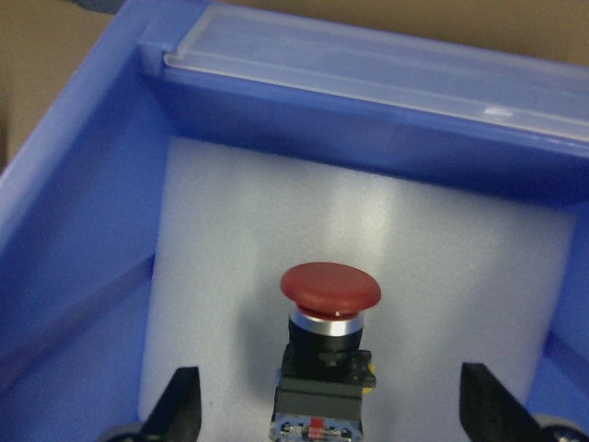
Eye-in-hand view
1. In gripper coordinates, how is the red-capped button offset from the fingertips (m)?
0.001 to the right, 0.031 up, 0.009 forward
